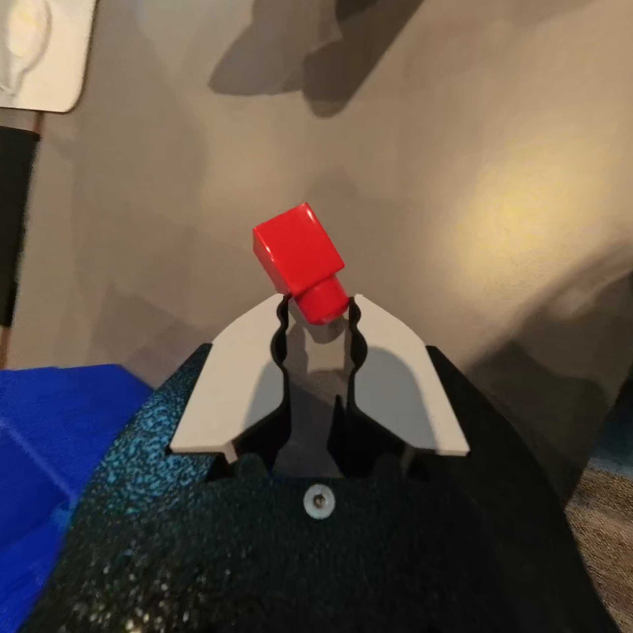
What is the depth value of the spot at pixel column 368, row 27?
=> 186 mm.
What's the z-distance of the spot at pixel column 316, row 544 from the camera?
=> 44 mm.
Find the real distance, not the image one, between the spot at pixel column 368, row 27 and the spot at pixel column 51, row 483.
=> 488 mm.
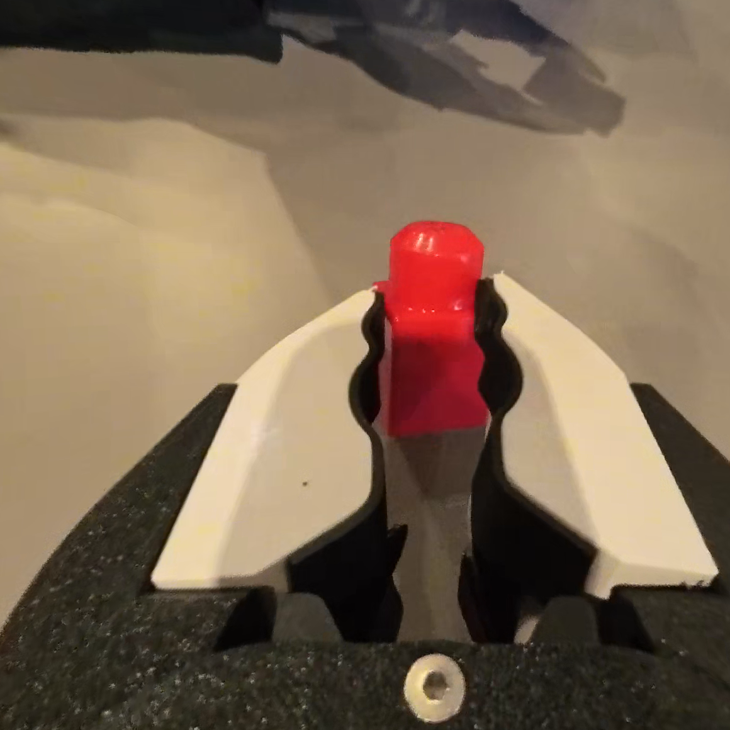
What is the depth value of the spot at pixel column 548, row 217?
=> 216 mm.
What's the z-distance of the spot at pixel column 138, row 398 from the camera?
=> 175 mm.
Find the real distance, not the image one, between the spot at pixel column 134, row 555 and the spot at pixel column 600, row 240.
=> 212 mm.
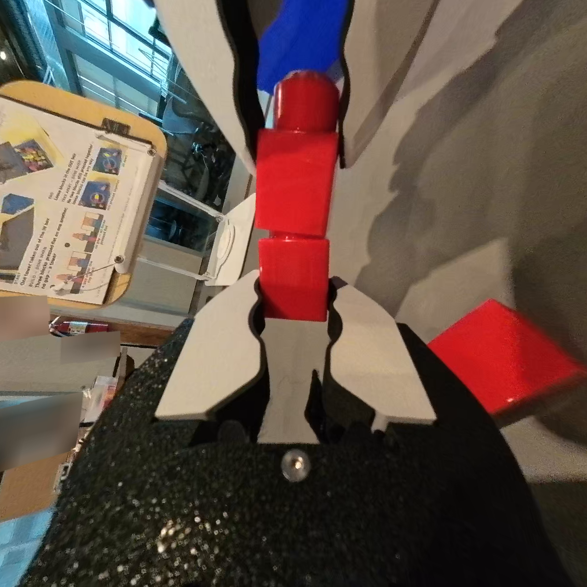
What is the depth value of the spot at pixel column 270, row 64?
=> 321 mm.
What's the z-distance of the spot at pixel column 29, row 501 from the camera?
=> 1309 mm.
Find the real distance, not the image one, between the spot at pixel column 545, row 491 and the spot at pixel column 79, row 298.
=> 483 mm.
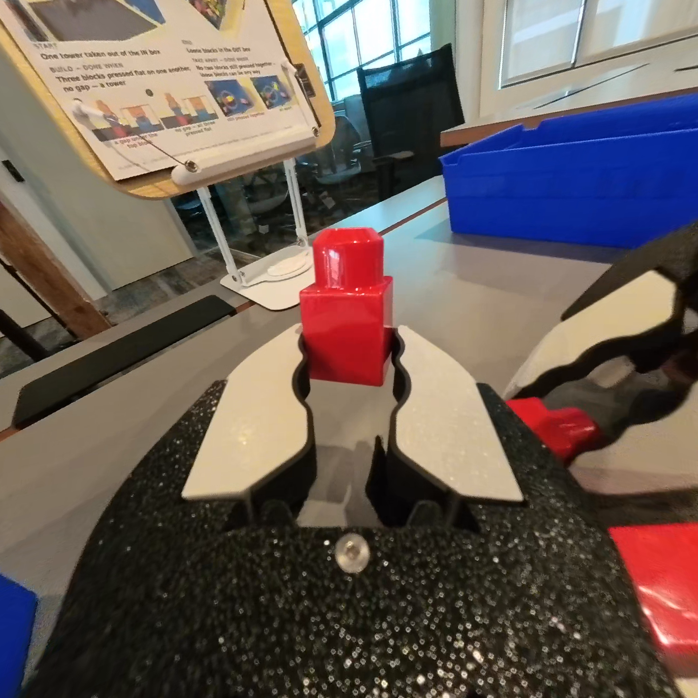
What is the depth value of the spot at pixel column 268, row 180?
=> 3216 mm.
What's the z-distance of the spot at pixel column 582, row 506 from the camera?
=> 60 mm.
Find the real distance, not the image one, between the spot at pixel column 478, row 363 and the spot at pixel column 674, row 84.
=> 710 mm.
